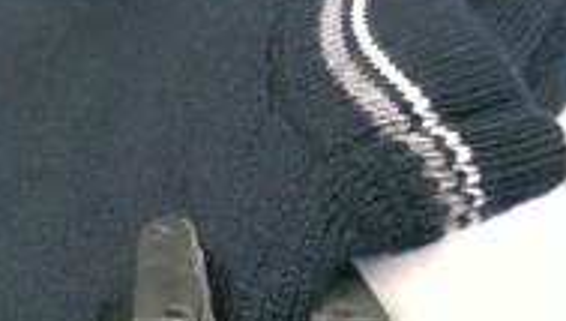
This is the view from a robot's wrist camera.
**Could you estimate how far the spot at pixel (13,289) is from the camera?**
Roughly 128 mm.

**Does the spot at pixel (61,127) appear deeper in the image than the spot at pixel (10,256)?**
Yes.

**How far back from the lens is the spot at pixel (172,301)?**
Roughly 78 mm from the viewpoint.

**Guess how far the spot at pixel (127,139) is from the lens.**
153 mm from the camera.

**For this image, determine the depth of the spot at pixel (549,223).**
Looks like 141 mm.

